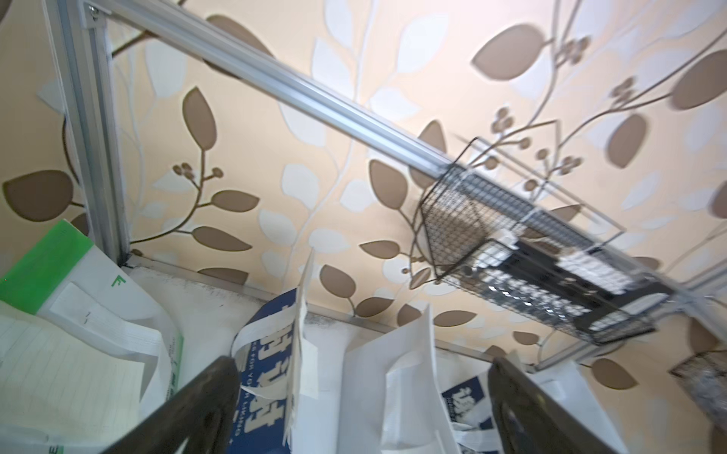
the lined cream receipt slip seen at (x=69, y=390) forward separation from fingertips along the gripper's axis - 66 millimeters.
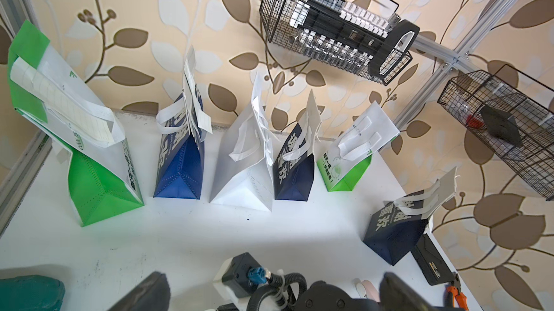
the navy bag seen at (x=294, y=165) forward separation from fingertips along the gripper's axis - 411 millimeters.
